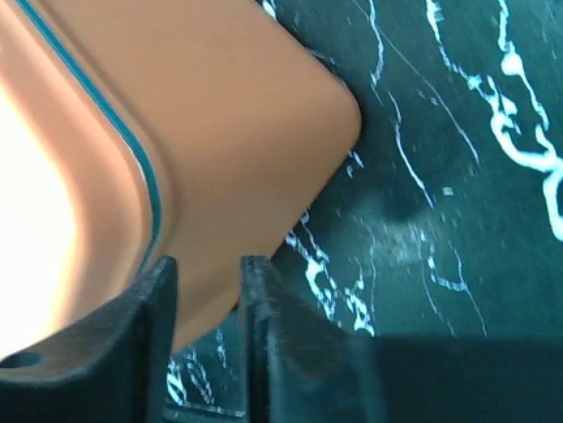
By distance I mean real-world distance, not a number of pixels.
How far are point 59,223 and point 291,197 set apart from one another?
116 mm

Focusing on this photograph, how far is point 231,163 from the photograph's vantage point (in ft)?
0.584

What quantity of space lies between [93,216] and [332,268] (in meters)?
0.169

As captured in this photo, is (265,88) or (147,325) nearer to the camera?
(147,325)

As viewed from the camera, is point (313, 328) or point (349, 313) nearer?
point (313, 328)

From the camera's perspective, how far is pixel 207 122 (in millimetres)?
176

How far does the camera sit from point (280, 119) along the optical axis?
198 mm

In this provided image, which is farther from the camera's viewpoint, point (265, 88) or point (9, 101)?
point (265, 88)

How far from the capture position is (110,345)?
0.078 m

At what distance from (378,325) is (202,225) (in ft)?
0.442

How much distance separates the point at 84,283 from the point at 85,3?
10.7 cm

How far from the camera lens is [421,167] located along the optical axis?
233mm

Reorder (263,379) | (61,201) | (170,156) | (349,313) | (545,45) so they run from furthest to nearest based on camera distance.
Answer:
(349,313), (545,45), (170,156), (61,201), (263,379)

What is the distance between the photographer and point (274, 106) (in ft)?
0.655

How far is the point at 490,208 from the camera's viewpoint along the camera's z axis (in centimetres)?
21.9

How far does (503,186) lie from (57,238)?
0.169 metres

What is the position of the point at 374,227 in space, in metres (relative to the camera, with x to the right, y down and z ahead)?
(0.046, 0.008, 0.259)

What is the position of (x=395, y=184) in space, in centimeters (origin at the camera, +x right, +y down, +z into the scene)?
(5.3, -1.2, 24.4)

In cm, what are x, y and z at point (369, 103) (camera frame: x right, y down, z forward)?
(4.0, -5.0, 24.0)

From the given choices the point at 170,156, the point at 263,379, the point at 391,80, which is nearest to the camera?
the point at 263,379

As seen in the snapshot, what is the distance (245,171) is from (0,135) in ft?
0.267

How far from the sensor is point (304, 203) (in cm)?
26.0

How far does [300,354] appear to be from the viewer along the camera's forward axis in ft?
0.249
